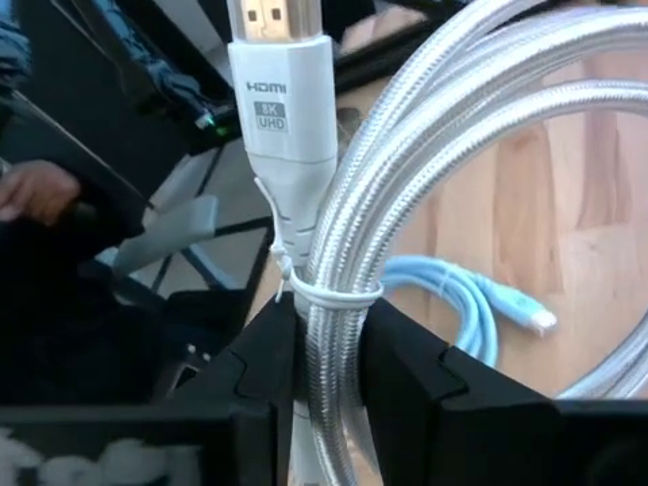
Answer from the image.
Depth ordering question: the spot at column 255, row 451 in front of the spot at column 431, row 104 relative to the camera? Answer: yes
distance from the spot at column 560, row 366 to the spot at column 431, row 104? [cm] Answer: 24.4
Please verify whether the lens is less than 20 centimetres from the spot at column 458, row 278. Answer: no
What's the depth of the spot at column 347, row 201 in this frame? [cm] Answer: 8.1
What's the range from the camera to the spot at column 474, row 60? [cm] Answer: 8.0
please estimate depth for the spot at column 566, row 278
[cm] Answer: 29.9
